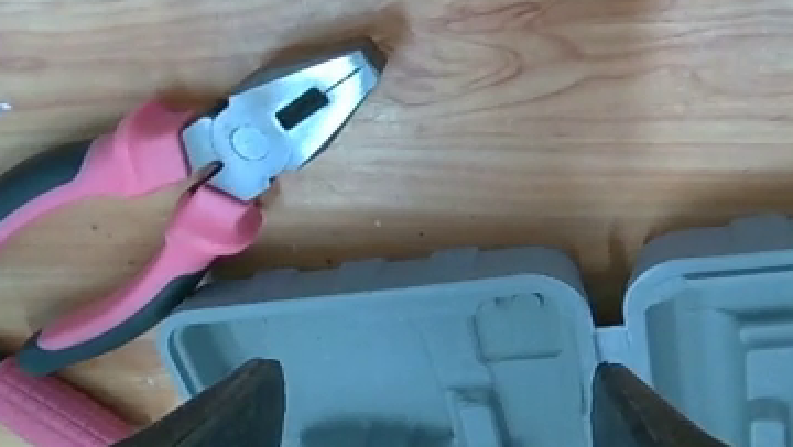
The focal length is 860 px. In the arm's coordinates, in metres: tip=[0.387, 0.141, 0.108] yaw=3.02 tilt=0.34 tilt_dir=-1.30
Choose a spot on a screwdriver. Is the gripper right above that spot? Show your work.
Screwdriver: at (49, 412)
Going straight down, the gripper lands at: (493, 169)
Offset right in the picture: about -0.142 m
Offset up in the picture: about -0.088 m
Picture right, in the arm's axes = (cos(yaw), sin(yaw)) = (cos(3.02), sin(3.02)) = (-0.993, 0.121)
Picture up, in the arm's axes = (-sin(yaw), cos(yaw)) = (-0.121, -0.993)
Move = offset right * picture right + offset up * picture up = -0.142 * (-0.993, 0.121) + (-0.088) * (-0.121, -0.993) = (0.152, 0.070) m
Goal = tip + move = (0.387, 0.141) + (0.152, 0.070) = (0.539, 0.211) m
Distance to move = sqrt(0.152^2 + 0.070^2) = 0.167 m
Lined up (within 0.02 m)? 0.167 >= 0.02, so no
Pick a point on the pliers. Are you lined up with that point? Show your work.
Pliers: at (280, 120)
Going straight down, the gripper lands at: (493, 169)
Offset right in the picture: about -0.050 m
Offset up in the picture: about 0.019 m
Picture right, in the arm's axes = (cos(yaw), sin(yaw)) = (cos(3.02), sin(3.02)) = (-0.993, 0.121)
Picture up, in the arm's axes = (-sin(yaw), cos(yaw)) = (-0.121, -0.993)
Move = offset right * picture right + offset up * picture up = -0.050 * (-0.993, 0.121) + 0.019 * (-0.121, -0.993) = (0.047, -0.025) m
Goal = tip + move = (0.387, 0.141) + (0.047, -0.025) = (0.434, 0.116) m
Distance to move = sqrt(0.047^2 + (-0.025)^2) = 0.053 m
Lined up (within 0.02 m)? 0.053 >= 0.02, so no
